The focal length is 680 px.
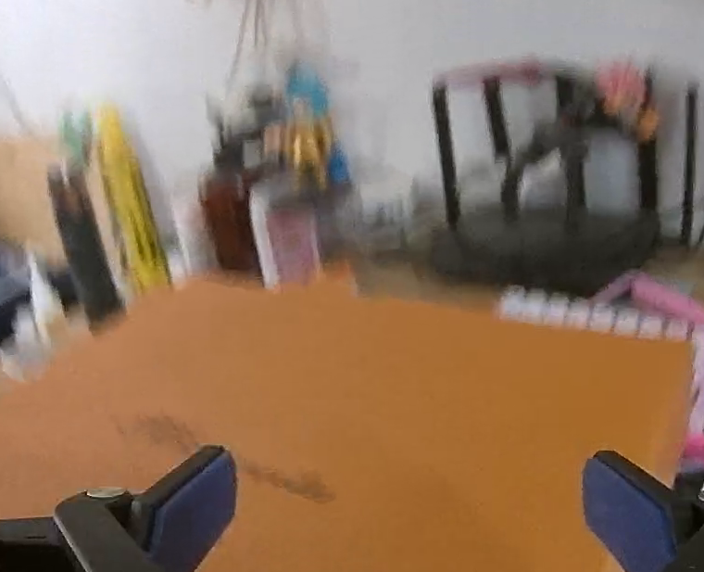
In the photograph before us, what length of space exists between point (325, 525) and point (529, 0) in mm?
612

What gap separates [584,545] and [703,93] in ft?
1.77

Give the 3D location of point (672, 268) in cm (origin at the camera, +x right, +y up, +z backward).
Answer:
(29.5, 1.7, -59.9)

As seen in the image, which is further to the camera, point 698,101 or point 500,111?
point 500,111

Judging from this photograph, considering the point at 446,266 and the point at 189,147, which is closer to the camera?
the point at 446,266

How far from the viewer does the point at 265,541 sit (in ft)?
0.70

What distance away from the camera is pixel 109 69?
4.104 ft

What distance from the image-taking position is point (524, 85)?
70.0cm

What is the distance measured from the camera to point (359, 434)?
10.11 inches

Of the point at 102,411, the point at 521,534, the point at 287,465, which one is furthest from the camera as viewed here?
the point at 102,411

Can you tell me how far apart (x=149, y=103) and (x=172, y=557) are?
3.981 ft

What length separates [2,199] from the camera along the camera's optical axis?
1791 mm

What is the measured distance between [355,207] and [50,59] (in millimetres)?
1136

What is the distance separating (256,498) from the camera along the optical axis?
232 millimetres

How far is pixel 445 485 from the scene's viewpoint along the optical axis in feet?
0.73

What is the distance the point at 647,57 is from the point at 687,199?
0.473 ft

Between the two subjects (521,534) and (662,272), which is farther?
(662,272)

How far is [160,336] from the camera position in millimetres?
356

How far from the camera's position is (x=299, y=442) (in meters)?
0.26

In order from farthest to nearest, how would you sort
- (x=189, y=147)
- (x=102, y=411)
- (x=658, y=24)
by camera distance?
(x=189, y=147)
(x=658, y=24)
(x=102, y=411)

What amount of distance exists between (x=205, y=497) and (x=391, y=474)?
0.12m

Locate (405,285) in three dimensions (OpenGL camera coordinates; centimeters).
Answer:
(5.1, 0.1, -66.4)

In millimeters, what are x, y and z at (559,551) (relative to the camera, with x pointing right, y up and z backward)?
(59, -77, -186)
